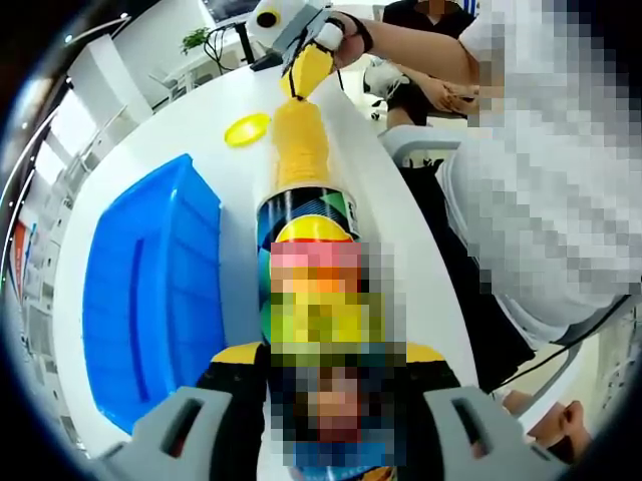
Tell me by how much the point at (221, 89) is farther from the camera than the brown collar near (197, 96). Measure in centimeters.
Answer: I don't see the brown collar anywhere in the frame.
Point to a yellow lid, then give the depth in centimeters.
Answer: (247, 129), 25.5 centimeters
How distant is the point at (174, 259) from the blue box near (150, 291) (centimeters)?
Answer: approx 12.2 centimeters
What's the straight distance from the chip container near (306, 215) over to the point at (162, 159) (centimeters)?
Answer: approx 36.5 centimeters
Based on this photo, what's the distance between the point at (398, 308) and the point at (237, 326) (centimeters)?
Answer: roughly 12.8 centimeters
